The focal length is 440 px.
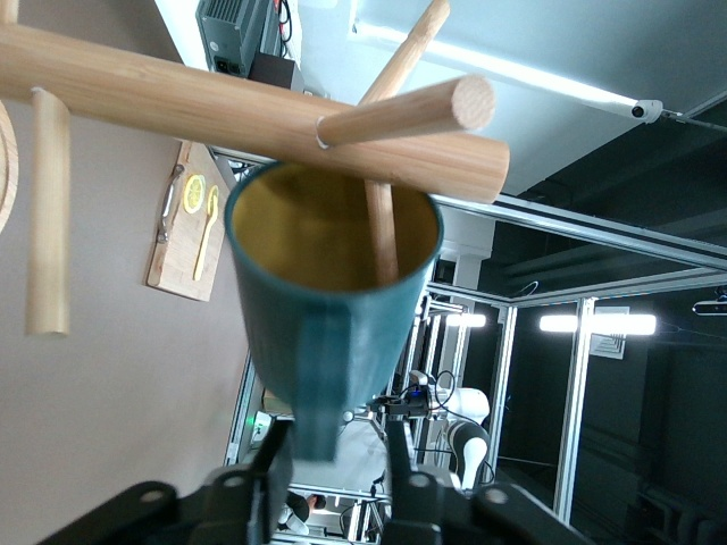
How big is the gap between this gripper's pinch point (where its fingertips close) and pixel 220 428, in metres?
1.539

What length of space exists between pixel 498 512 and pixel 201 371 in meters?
1.077

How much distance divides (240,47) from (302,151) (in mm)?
615

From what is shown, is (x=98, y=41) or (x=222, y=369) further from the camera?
(x=222, y=369)

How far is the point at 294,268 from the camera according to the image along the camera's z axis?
0.168 meters

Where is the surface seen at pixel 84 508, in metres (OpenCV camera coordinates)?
(-0.356, 0.291, 0.550)

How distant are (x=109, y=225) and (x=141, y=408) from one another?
1.121 feet

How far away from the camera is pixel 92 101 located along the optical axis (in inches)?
5.33

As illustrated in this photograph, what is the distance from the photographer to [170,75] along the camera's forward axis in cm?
13.4

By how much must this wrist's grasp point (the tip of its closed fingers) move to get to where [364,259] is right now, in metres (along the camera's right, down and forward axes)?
(0.009, -0.069, 0.006)

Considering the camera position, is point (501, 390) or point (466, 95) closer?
point (466, 95)

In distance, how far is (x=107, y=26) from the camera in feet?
1.326

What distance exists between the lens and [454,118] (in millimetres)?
88

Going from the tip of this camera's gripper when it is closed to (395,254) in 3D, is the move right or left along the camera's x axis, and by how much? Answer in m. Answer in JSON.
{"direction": "right", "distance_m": 0.020}

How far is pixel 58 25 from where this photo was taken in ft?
1.119

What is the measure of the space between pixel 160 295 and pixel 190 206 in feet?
0.478

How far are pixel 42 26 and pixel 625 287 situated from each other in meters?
1.302

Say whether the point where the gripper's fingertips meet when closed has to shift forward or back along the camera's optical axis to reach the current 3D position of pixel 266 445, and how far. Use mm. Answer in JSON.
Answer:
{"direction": "back", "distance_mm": 25}

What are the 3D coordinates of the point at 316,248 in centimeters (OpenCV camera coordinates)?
(-2.0, -1.1, 17.0)

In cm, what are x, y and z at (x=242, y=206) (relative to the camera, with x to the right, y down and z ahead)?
(-4.1, -2.4, 14.5)

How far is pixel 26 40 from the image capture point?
0.130 meters

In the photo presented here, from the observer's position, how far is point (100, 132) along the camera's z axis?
426mm

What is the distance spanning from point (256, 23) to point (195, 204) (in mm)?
309

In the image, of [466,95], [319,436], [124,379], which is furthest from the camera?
[124,379]

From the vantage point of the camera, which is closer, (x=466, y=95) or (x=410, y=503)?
(x=466, y=95)

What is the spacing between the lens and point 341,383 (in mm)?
130

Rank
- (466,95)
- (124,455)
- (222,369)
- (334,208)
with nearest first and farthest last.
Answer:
(466,95)
(334,208)
(124,455)
(222,369)
